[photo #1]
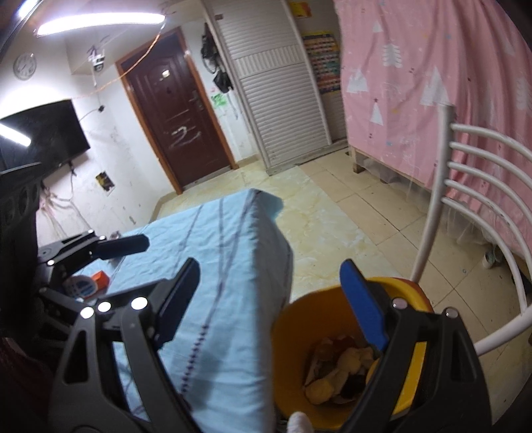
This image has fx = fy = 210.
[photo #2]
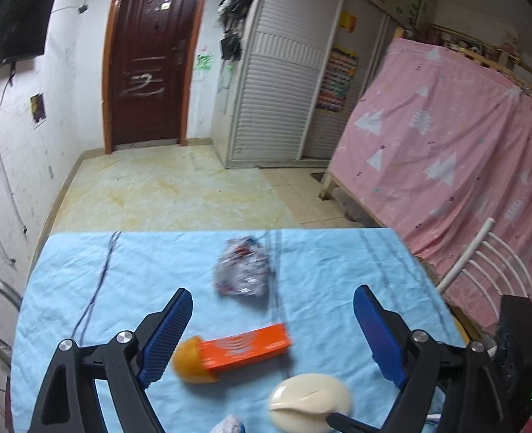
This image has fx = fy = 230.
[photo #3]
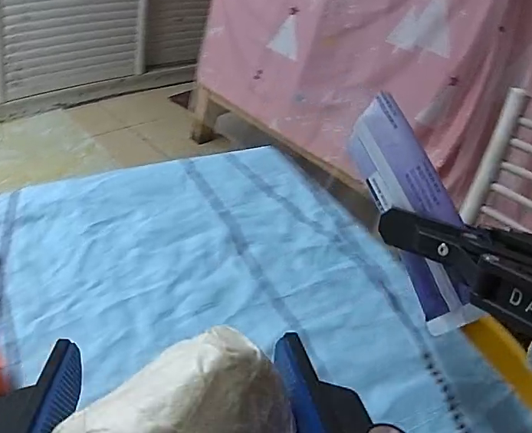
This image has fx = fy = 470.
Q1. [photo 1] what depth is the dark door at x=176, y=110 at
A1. around 2112 millimeters

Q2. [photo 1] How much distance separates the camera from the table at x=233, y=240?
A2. around 266 millimeters

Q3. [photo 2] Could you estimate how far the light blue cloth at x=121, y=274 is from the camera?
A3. around 214 millimeters

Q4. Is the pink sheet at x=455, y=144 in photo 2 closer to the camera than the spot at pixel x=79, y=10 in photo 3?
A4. yes

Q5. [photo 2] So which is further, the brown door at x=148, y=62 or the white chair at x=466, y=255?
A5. the brown door

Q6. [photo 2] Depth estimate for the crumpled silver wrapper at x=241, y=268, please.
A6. around 230 millimeters

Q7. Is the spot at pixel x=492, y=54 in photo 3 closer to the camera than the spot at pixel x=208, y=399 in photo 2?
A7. no

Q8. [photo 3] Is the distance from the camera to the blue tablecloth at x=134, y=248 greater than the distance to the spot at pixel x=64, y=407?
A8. yes

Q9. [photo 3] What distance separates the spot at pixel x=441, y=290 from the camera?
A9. around 222 millimeters

